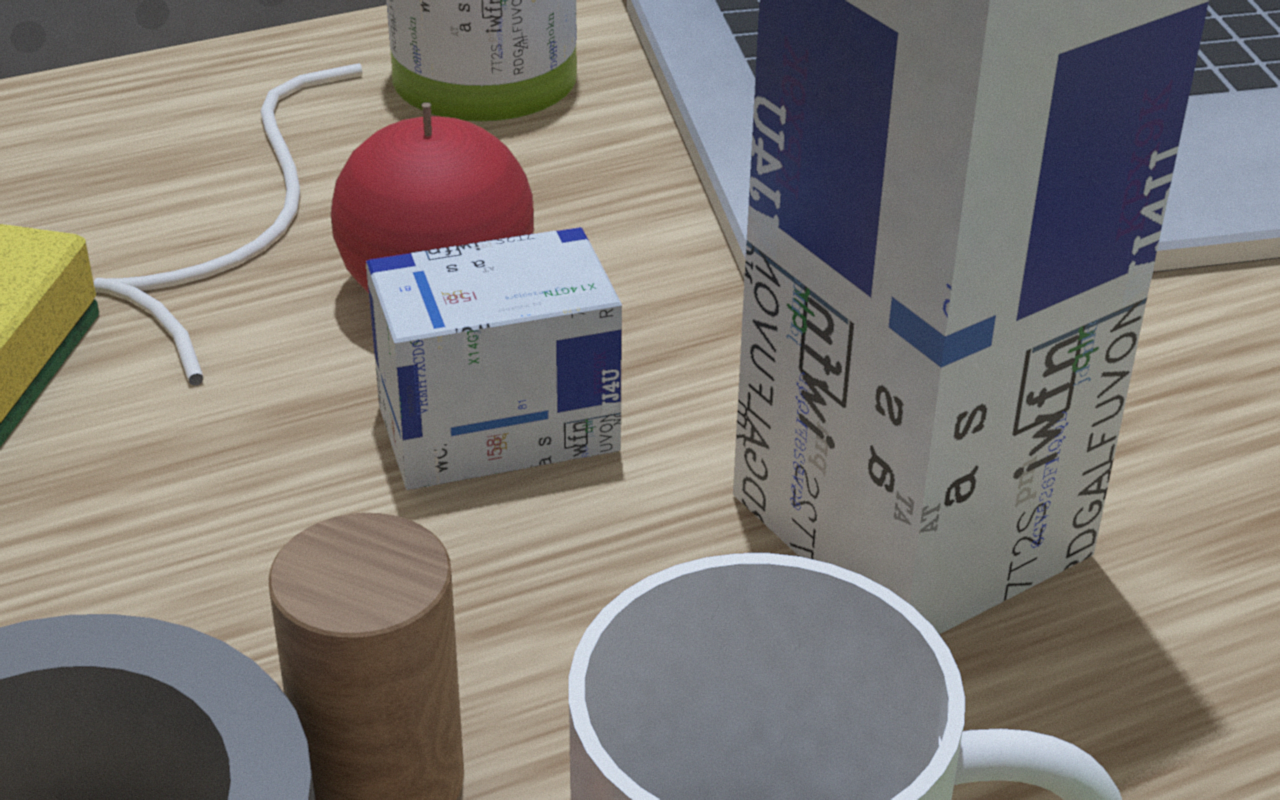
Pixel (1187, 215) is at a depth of 655 millimetres.
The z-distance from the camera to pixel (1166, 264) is 646 millimetres.
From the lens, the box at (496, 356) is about 538 millimetres away.
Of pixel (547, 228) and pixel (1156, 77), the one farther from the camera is pixel (547, 228).
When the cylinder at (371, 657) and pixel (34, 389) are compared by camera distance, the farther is pixel (34, 389).
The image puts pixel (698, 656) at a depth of 420 millimetres.
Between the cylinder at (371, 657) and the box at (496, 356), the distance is 135 millimetres.
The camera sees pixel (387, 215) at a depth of 588 millimetres.
